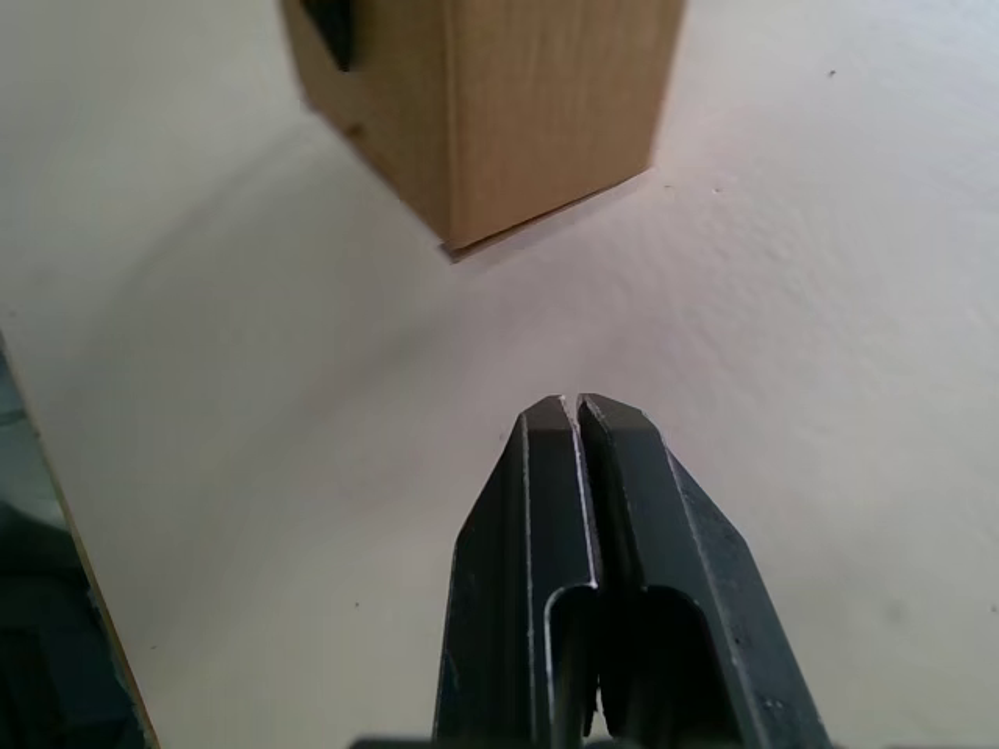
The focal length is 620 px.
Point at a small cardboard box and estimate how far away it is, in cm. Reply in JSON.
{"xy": [497, 110], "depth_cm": 13.7}
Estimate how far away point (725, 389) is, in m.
0.145
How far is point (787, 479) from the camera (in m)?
0.133
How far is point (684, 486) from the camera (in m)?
0.077
